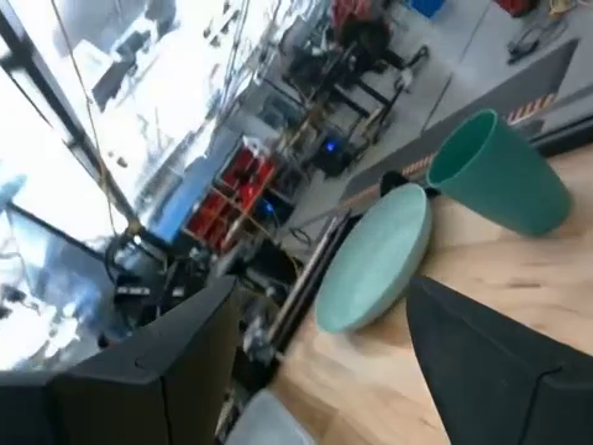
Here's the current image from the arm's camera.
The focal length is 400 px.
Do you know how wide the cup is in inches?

2.8

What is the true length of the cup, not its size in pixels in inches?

4.9

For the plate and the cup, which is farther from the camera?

plate

